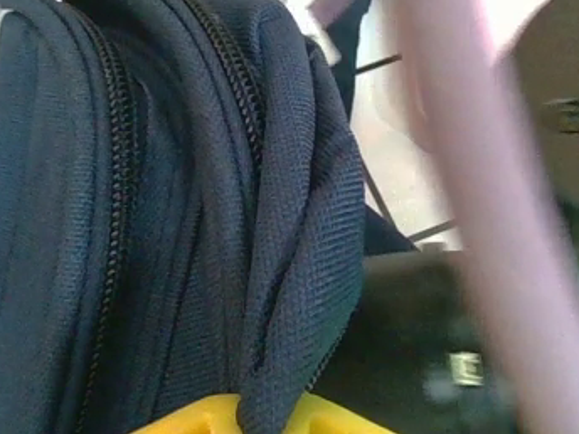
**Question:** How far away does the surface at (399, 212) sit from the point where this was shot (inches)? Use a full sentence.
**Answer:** Along the camera's viewing axis, the surface at (399, 212) is 13 inches out.

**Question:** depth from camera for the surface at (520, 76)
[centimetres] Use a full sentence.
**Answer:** The estimated depth of the surface at (520, 76) from the camera is 10 centimetres.

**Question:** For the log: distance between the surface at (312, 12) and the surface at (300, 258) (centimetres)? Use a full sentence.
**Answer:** The segment joining the surface at (312, 12) and the surface at (300, 258) has a length of 32 centimetres.

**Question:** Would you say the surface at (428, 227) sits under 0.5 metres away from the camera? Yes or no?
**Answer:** Yes

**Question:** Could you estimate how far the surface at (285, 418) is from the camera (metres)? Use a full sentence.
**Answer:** Along the camera's viewing axis, the surface at (285, 418) is 0.08 metres out.

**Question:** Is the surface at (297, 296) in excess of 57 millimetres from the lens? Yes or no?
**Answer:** Yes

